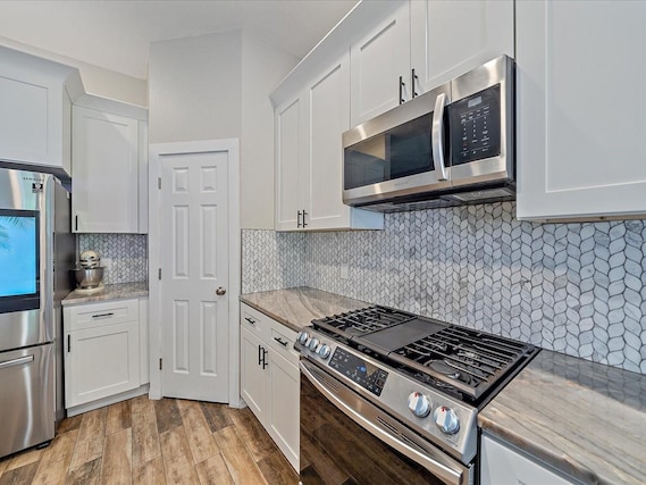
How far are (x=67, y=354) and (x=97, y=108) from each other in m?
2.03

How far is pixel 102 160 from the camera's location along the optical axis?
247 cm

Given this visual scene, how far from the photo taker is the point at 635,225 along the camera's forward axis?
3.17 ft

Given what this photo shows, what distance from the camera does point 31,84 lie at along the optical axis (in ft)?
6.52

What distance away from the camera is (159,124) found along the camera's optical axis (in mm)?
2414

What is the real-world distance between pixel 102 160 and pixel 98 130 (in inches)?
10.4

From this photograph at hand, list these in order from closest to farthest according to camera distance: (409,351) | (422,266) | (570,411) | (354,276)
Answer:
1. (570,411)
2. (409,351)
3. (422,266)
4. (354,276)

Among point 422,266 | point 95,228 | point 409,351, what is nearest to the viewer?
point 409,351

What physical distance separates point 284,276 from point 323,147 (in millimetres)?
1214

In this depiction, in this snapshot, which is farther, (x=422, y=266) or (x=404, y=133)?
(x=422, y=266)

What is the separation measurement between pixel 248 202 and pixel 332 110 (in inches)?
40.9

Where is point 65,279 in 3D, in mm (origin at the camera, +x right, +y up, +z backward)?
(-2051, -298, -2233)

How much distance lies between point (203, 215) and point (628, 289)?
248 cm

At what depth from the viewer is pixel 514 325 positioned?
124 centimetres

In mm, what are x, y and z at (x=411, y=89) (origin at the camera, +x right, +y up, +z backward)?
(391, 680, -1282)

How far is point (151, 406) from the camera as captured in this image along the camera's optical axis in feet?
7.62

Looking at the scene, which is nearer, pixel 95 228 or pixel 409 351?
pixel 409 351

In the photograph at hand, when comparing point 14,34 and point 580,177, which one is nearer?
point 580,177

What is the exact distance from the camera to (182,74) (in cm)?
243

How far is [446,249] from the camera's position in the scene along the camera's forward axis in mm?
1491

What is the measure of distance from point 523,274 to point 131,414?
2807 mm

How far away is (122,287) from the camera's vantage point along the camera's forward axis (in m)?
2.62

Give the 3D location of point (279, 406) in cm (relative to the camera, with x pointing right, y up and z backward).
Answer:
(-26, -97, -169)
